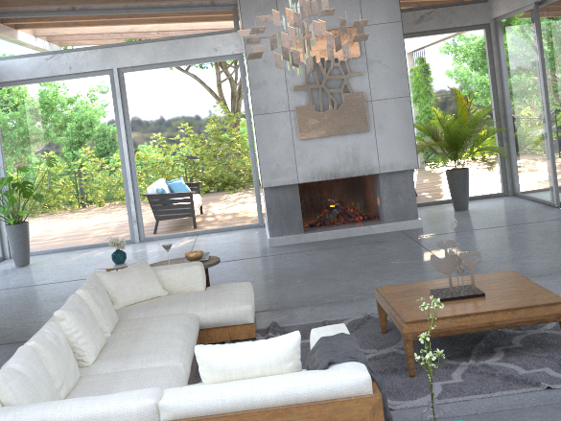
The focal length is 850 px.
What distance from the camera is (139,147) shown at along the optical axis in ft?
42.6

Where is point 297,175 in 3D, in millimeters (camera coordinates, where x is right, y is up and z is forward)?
(222, 460, 10965)

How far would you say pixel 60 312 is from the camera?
5195 millimetres

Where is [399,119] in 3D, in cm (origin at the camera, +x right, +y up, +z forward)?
(153, 118, 1094)

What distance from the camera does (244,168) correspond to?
13074mm

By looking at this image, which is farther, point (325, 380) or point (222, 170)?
point (222, 170)

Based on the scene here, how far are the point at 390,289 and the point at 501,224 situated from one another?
4848 mm

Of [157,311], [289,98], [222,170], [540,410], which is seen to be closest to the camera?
[540,410]

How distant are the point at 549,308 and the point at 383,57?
20.3 feet

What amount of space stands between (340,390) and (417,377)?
1563mm

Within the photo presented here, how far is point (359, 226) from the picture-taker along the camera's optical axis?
1111cm

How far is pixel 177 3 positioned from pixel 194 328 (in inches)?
308

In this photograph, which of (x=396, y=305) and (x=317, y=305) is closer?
(x=396, y=305)

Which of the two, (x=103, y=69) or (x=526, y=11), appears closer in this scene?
(x=526, y=11)

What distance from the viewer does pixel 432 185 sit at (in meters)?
13.2

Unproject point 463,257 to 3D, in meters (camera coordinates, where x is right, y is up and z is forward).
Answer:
(1.22, -0.31, 5.73)

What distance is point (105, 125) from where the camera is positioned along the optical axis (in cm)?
1291

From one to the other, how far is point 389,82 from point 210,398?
7701mm

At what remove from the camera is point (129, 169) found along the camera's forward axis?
12.9m

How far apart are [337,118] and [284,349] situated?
23.5ft

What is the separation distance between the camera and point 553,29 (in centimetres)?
1084

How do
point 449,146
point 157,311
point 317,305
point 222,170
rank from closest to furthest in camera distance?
point 157,311 → point 317,305 → point 449,146 → point 222,170

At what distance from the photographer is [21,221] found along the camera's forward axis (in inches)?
472
